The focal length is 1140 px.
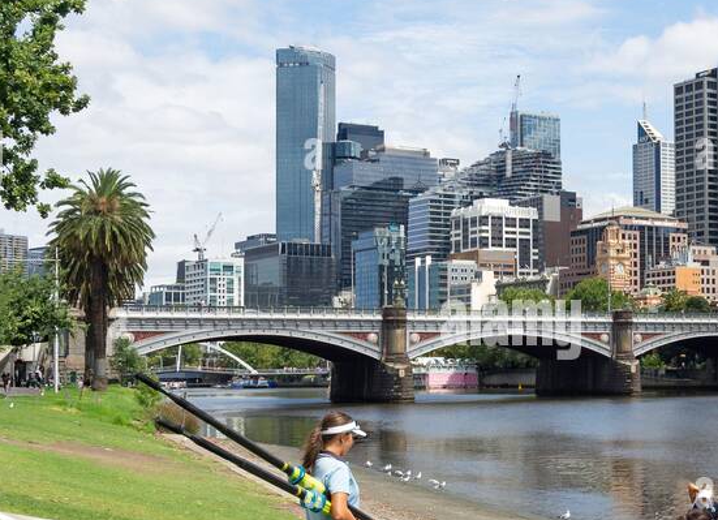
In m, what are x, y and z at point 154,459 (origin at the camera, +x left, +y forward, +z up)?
(7.50, 43.04, -7.45)

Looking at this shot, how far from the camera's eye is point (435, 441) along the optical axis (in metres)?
74.2

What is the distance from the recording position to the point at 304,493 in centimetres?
954

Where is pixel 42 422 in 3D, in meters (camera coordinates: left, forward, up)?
(12.54, 47.24, -6.62)

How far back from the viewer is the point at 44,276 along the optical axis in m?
73.6

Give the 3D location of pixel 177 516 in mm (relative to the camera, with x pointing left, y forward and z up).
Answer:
(4007, 25692, -5749)

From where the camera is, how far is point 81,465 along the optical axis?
33361 millimetres

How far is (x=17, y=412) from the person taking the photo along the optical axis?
5171cm

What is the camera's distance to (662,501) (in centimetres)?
4096

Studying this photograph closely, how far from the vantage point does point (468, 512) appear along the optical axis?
37.6 m

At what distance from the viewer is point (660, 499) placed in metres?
41.4

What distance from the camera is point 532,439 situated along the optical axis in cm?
7354
